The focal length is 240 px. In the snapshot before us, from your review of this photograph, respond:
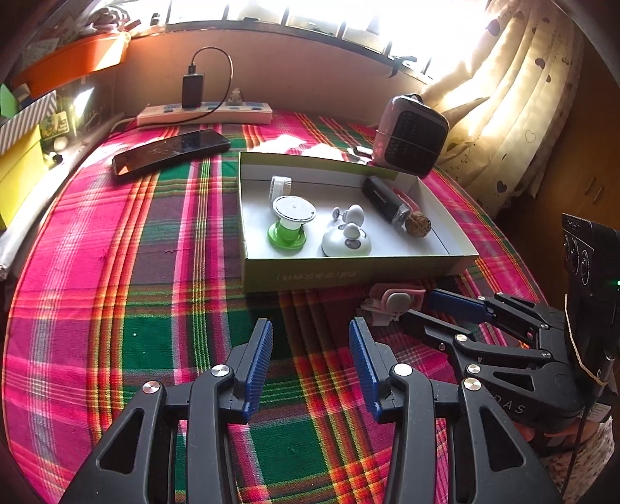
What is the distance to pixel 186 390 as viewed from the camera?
69 mm

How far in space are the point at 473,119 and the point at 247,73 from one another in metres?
0.639

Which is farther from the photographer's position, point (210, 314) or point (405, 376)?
point (210, 314)

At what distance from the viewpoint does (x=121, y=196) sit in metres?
0.188

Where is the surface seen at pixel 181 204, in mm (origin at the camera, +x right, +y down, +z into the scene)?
(-124, -57, 202)

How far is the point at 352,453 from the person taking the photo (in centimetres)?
10.8

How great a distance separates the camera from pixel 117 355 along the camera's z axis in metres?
0.107

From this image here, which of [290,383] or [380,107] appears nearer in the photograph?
[290,383]

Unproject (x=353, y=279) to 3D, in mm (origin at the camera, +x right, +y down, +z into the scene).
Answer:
(34, 12, 179)

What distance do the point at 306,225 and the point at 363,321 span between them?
0.129m

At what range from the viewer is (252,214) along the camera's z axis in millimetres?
211

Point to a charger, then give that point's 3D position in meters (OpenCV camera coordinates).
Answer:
(192, 90), at (-0.206, -0.305, 0.302)

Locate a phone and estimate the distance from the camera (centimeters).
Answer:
(171, 150), 24.1 centimeters

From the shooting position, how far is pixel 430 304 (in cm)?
18.1

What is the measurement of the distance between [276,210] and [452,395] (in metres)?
0.158

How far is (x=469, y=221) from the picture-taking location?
35.2 centimetres

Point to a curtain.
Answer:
[503,109]

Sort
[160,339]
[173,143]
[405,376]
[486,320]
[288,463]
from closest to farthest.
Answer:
[405,376] < [288,463] < [160,339] < [486,320] < [173,143]

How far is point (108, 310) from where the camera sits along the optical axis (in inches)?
4.77

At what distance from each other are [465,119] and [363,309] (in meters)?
0.716

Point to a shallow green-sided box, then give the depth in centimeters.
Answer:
(347, 275), 17.1 centimeters
